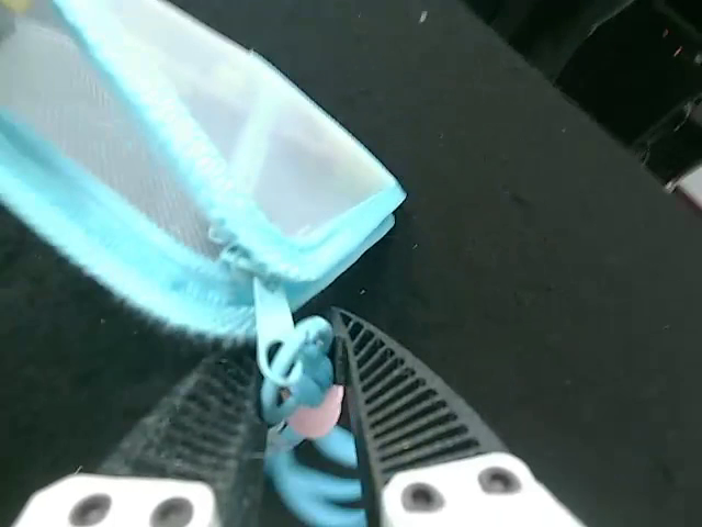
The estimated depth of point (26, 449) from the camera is 0.18 metres.
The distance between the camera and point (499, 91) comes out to 0.38 metres.
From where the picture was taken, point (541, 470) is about 0.24 metres away.
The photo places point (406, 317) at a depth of 0.26 metres.
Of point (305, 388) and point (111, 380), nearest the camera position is point (305, 388).
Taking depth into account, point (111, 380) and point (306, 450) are 0.08 metres apart.
